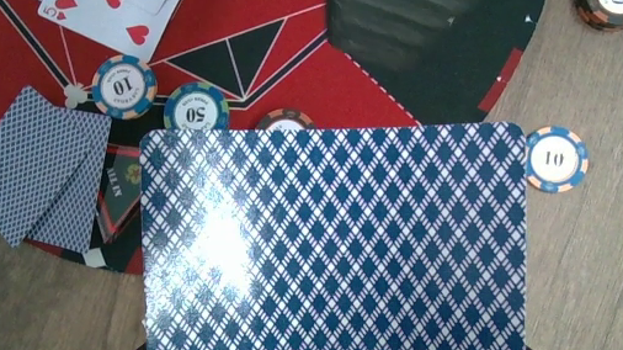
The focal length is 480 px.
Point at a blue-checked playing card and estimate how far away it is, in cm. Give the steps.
Location: (336, 272)
Opposite edges: (147, 307), (524, 299)
Span in the image = sqrt((524 - 147)^2 + (307 - 299)^2) = 377 px
True span ≈ 5.7 cm
Distance = focal length * true span / span in the image = 480 * 5.7 / 377 = 7.3 cm
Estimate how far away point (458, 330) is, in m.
0.073
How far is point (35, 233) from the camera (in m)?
0.301
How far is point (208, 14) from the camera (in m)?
0.309
